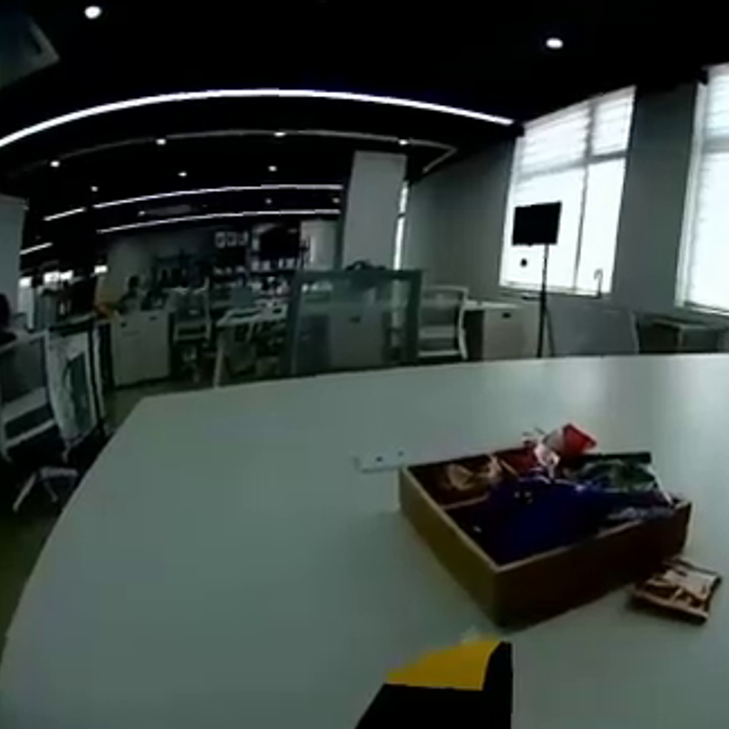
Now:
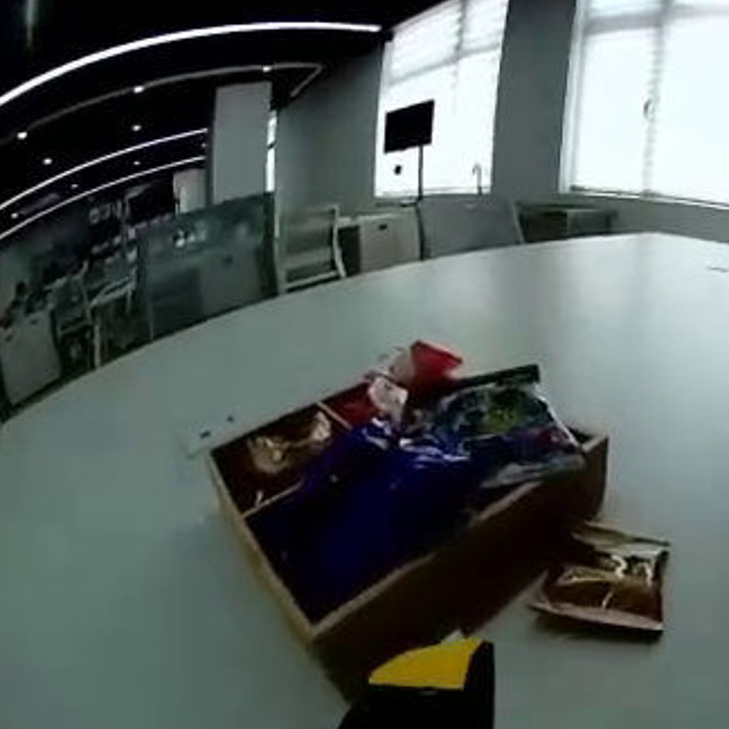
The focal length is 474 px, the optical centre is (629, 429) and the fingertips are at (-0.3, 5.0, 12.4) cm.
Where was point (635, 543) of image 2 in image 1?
[700, 571]
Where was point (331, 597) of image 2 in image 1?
[513, 554]
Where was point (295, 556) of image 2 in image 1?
[486, 531]
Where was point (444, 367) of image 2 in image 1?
[584, 445]
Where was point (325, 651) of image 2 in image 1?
[500, 586]
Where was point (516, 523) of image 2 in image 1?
[626, 542]
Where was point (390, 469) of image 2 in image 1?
[559, 492]
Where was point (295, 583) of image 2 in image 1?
[486, 544]
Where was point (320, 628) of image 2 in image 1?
[503, 569]
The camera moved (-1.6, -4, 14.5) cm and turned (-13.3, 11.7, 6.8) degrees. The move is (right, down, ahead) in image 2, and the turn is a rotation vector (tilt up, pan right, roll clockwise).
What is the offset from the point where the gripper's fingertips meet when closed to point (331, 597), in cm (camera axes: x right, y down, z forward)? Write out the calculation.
In image 1: (513, 554)
Lens distortion: too large to triangulate
Estimated depth ≈ 16.3 cm
Right of the camera ≈ -12.7 cm
Down from the camera ≈ 7.1 cm
Offset = (right, down, depth) - fingertips = (-12.7, 7.1, 16.3) - (-0.3, 5.0, 12.4) = (-12.4, 2.1, 3.9) cm
Between the fingers? no
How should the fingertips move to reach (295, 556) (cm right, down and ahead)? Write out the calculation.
In image 1: (486, 531)
Lens distortion: too large to triangulate
Estimated depth ≈ 17.2 cm
Right of the camera ≈ -15.3 cm
Down from the camera ≈ 5.9 cm
Offset = (right, down, depth) - fingertips = (-15.3, 5.9, 17.2) - (-0.3, 5.0, 12.4) = (-15.0, 0.9, 4.8) cm
Between the fingers? no
